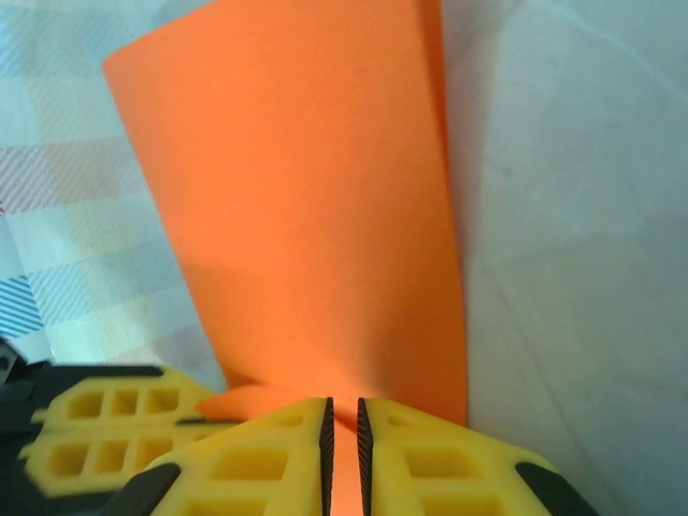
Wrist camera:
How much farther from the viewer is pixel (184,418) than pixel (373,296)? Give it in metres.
0.055
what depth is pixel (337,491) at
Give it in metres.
0.118
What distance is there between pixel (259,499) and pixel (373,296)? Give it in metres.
0.044
